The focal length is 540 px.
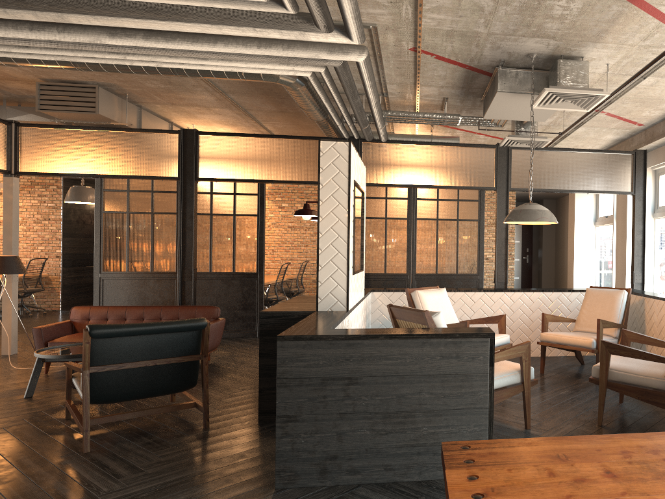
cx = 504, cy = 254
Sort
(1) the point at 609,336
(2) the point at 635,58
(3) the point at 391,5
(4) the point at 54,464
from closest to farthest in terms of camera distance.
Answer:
(4) the point at 54,464, (3) the point at 391,5, (2) the point at 635,58, (1) the point at 609,336

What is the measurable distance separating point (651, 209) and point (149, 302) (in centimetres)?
752

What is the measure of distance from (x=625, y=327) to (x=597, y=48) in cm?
284

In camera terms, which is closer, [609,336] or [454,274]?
[609,336]

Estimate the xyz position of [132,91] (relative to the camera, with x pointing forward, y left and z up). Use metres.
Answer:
(6.32, 4.36, 1.91)

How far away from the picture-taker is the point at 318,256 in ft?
13.3

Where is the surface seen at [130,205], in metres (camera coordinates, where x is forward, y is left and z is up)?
(7.54, 5.22, 0.69)

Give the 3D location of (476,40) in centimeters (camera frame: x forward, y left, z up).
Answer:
(464, 24, 184)

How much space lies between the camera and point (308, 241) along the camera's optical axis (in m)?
11.5

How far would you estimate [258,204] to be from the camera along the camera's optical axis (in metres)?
7.80

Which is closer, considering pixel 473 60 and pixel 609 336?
pixel 473 60

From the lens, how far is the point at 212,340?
5.91 m

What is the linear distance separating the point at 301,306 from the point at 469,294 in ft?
8.12

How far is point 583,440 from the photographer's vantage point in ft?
4.73

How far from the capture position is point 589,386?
5.19 m

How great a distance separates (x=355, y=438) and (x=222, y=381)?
2981 millimetres

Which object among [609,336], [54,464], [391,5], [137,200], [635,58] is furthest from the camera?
[137,200]

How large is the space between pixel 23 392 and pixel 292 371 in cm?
361

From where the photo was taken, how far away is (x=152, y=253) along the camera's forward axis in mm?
7576

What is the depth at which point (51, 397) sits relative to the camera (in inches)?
181

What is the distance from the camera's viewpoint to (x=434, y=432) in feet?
9.94

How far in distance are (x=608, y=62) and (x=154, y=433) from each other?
479 cm

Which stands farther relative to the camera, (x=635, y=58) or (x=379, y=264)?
(x=379, y=264)
